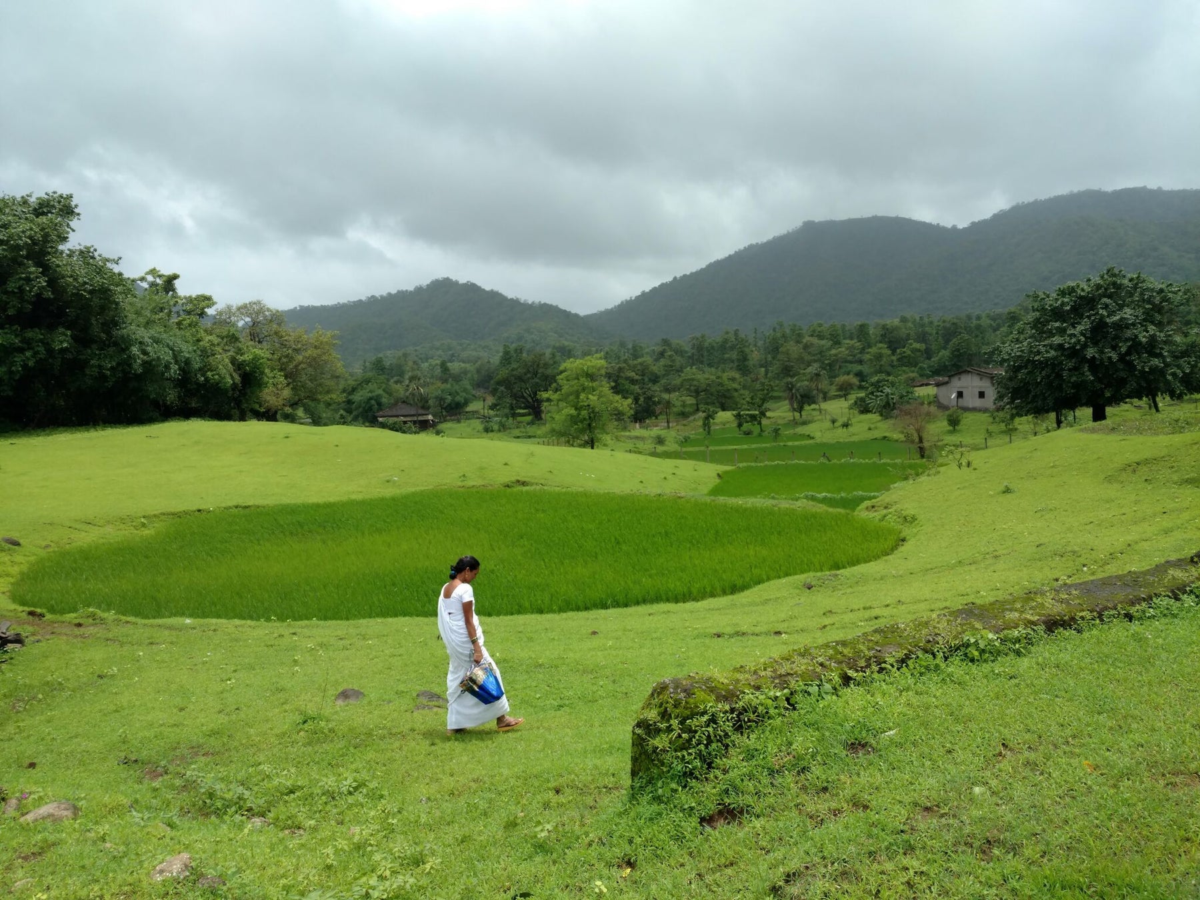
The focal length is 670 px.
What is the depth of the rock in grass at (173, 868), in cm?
363.9
